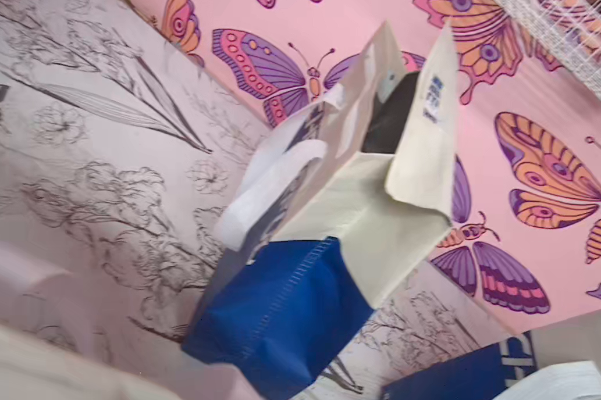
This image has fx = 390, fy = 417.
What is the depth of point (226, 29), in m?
0.61
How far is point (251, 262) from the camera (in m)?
0.27
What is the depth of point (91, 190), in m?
0.42
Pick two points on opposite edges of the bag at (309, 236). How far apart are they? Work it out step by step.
Physical size ≈ 30.6 cm
Edges: (199, 359), (456, 75)
Size in pixels = √((456 − 199)² + (359 − 75)²) = 383 px
